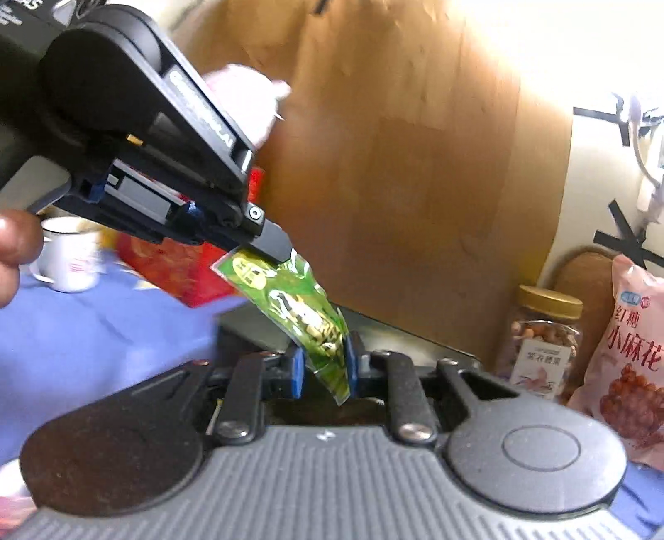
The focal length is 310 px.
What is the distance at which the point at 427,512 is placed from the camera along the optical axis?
35 millimetres

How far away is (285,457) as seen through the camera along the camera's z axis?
0.049 metres

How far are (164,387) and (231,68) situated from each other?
1.249ft

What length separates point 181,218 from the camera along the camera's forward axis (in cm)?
14.9

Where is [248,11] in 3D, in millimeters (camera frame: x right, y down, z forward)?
(-131, -442, 382)

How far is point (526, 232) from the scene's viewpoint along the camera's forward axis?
1.017 feet

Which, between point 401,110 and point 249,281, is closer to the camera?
point 249,281

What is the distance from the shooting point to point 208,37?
419 mm

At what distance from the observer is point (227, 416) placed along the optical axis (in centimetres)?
6.1

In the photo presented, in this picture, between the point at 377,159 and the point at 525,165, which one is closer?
the point at 525,165

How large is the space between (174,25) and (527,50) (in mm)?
658

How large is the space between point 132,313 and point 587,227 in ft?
1.822

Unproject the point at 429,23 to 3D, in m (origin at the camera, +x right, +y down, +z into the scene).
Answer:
(0.136, -0.321, 0.293)

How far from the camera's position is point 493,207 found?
32.1 centimetres

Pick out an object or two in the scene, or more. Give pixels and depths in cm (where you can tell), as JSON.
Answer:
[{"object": "gold lid", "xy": [550, 303], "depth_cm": 25.0}, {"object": "white mug", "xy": [71, 258], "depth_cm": 29.6}, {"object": "pink snack bag", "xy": [635, 357]}, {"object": "wooden board", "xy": [394, 187], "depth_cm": 36.7}, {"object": "small green snack packet", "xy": [299, 308], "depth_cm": 13.8}]

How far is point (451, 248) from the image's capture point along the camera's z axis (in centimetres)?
35.5

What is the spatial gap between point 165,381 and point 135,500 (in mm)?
43

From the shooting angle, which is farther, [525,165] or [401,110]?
[401,110]
